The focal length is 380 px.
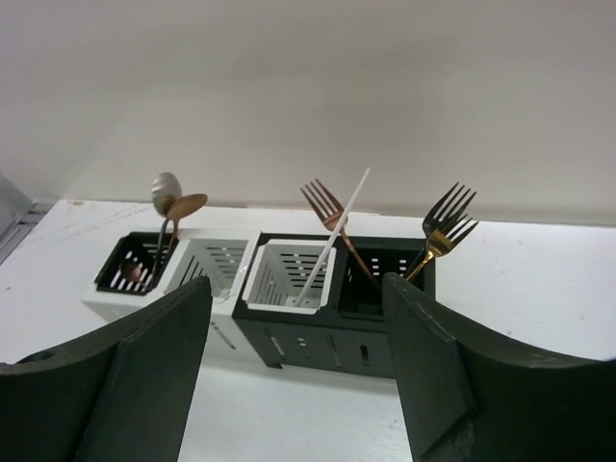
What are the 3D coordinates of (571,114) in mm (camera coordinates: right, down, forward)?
(284, -130, 408)

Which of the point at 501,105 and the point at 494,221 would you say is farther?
the point at 494,221

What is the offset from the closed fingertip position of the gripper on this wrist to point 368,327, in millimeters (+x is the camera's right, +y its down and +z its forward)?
(56, 63, 182)

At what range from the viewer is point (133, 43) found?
458 mm

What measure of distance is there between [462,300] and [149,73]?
1.610 feet

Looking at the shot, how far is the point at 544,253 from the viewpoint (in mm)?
489

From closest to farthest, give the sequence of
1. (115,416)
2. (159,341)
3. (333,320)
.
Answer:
(115,416) → (159,341) → (333,320)

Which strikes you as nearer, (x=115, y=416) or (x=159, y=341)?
(x=115, y=416)

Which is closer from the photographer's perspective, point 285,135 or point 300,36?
point 300,36

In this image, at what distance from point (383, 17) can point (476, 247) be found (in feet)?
1.025

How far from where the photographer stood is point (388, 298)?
135mm

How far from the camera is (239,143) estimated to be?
0.551 m

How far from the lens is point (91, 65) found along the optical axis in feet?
1.633

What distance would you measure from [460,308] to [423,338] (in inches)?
15.98

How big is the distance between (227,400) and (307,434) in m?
0.104

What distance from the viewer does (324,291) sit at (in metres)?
0.361

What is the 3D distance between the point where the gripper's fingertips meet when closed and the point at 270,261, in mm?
283

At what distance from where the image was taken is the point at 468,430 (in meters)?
0.068

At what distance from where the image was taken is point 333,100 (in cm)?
46.0

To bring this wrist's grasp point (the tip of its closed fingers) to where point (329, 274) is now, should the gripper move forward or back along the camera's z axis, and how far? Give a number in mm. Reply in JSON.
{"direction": "forward", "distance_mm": 223}

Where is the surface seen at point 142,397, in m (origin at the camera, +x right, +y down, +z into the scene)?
(-0.039, 0.038, 0.087)

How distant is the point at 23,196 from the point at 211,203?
1.502 feet

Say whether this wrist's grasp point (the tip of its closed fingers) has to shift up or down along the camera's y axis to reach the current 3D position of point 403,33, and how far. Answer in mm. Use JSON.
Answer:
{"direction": "up", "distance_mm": 222}

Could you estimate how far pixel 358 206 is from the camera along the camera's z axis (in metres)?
0.600

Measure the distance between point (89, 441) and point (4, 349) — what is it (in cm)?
65.2

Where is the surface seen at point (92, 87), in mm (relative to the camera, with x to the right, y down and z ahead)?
(-303, -205, 526)

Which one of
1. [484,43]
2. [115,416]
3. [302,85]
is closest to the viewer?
[115,416]
